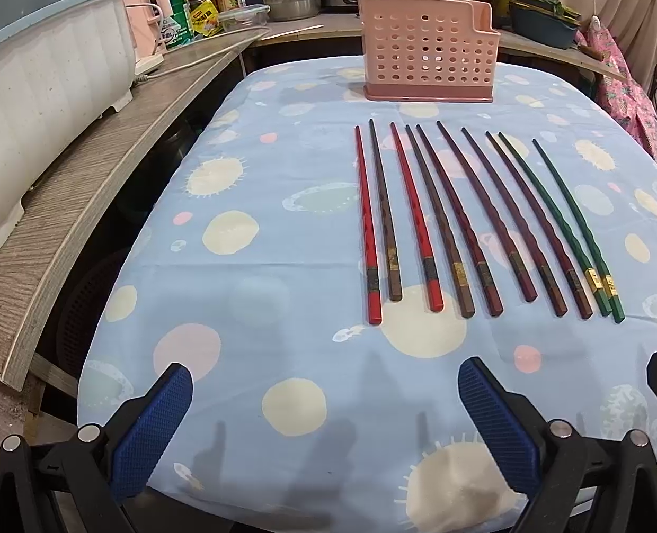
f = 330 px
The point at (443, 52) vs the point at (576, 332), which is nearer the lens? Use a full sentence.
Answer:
Of the point at (576, 332) and the point at (443, 52), the one nearer the lens is the point at (576, 332).
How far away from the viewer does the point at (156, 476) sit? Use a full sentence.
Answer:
In this image, the depth of the point at (156, 476) is roughly 5.6 in.
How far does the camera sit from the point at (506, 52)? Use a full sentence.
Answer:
From the lens, the point at (506, 52) is about 24.5 in away.
